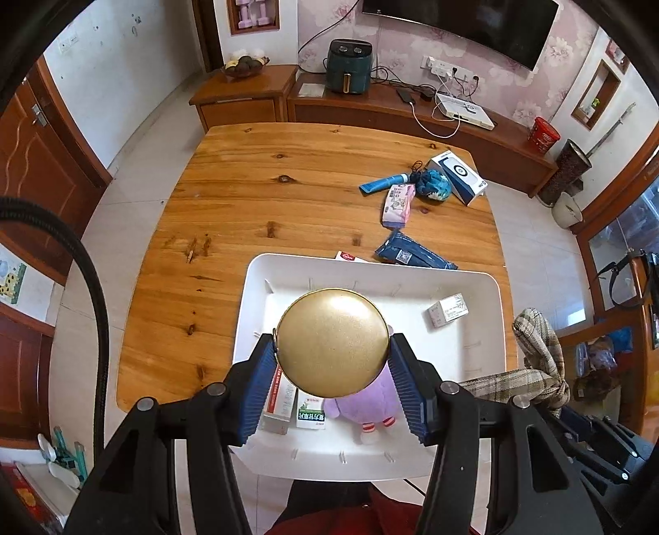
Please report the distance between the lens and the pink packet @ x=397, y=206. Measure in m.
0.376
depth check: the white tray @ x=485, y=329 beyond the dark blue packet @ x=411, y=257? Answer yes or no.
No
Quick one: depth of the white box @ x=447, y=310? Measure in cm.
29.8
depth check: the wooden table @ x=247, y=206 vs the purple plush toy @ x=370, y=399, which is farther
wooden table
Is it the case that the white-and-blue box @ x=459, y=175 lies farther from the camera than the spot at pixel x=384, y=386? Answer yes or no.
Yes
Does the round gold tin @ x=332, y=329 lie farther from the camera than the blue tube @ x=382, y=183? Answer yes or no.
No
